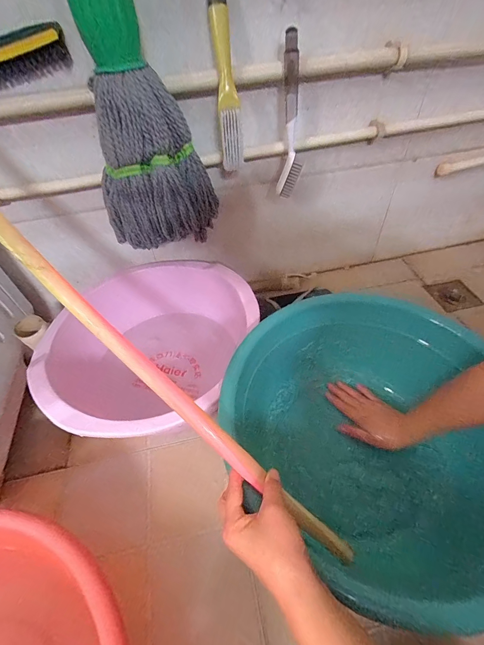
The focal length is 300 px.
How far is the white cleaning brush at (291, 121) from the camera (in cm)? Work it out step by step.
Edges: (297, 29), (287, 197)
Actual size parallel to the image plane ≈ 29.3 cm
Size in the image = √((297 − 287)² + (197 − 29)²) = 168 px
Distance from the camera = focal length × actual size / size in the image = 300 × 29.3 / 168 = 52.3 cm
